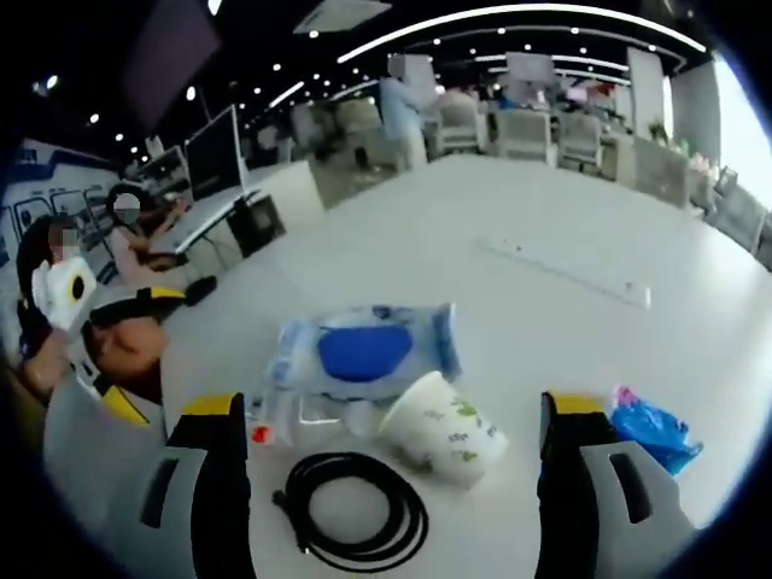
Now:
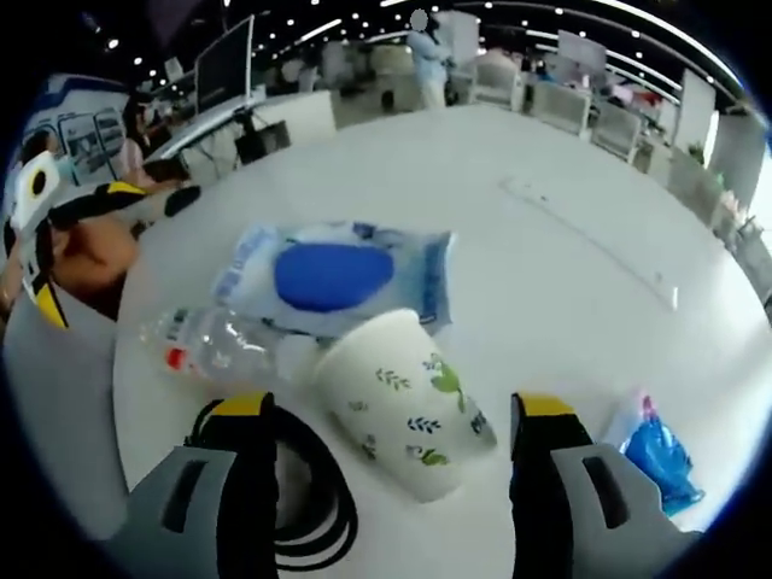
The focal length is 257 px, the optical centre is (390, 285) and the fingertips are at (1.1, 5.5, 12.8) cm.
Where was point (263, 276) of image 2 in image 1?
[310, 360]
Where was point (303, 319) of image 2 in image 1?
[353, 389]
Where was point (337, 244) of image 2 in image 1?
[363, 327]
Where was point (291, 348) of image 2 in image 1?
[356, 412]
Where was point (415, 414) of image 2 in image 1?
[452, 432]
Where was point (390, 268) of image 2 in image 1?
[409, 339]
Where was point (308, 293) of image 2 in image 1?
[353, 369]
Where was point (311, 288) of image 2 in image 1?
[355, 365]
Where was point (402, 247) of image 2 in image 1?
[414, 321]
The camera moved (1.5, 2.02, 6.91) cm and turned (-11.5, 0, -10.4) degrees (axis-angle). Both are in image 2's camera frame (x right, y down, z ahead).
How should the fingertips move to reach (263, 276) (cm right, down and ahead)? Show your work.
Match in image 1: (310, 360)
Lens distortion: too large to triangulate
Depth: about 21.8 cm
Right of the camera: about -11.8 cm
Down from the camera: about -0.8 cm
Offset = (right, down, depth) - fingertips = (-11.8, -0.8, 21.8) - (1.1, 5.5, 12.8) = (-12.9, -6.3, 9.0) cm
Between the fingers? no
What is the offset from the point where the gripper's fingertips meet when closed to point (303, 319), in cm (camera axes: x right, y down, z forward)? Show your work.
Match in image 1: (353, 389)
Lens distortion: small
With the camera's turn undone = (353, 389) rotated by (11.5, 0, 10.4) degrees = (342, 325)
Shift in x = 342 - 303 = 39 px
Pixels from centre = 342 - 390 = -48 px
Depth = (focal length * move right - pixels from centre * move ahead) / shift = (257 * 1.5 - (-48) * 6.91) / 39 = (385.5 - (-331.68)) / 39 = 717.18 / 39 = 18.4 cm
Right of the camera: about -6.6 cm
Down from the camera: about 2.5 cm
Offset = (right, down, depth) - fingertips = (-6.6, 2.5, 18.4) - (1.1, 5.5, 12.8) = (-7.7, -3.0, 5.6) cm
Between the fingers? no
